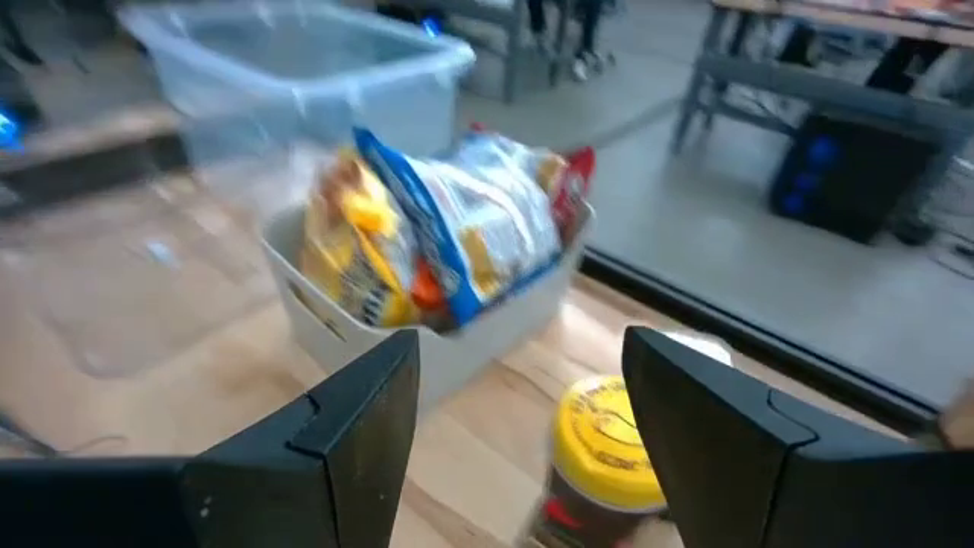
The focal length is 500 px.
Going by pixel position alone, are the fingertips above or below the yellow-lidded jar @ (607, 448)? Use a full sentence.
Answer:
In the camera image, the fingertips are above the yellow-lidded jar @ (607, 448).
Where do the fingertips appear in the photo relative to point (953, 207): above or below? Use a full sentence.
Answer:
In the photo, the fingertips are below point (953, 207).
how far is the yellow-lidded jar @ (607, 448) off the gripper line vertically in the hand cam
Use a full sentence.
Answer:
Relative to where the jaws point in the wrist view, the yellow-lidded jar @ (607, 448) is 2.3 inches down.
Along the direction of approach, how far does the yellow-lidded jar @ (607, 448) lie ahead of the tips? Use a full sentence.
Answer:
The remaining forward travel before the fingers are even with the yellow-lidded jar @ (607, 448) is 1.5 inches.
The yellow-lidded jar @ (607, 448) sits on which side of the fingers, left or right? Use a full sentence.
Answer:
With respect to the fingers, the yellow-lidded jar @ (607, 448) is located on the right.
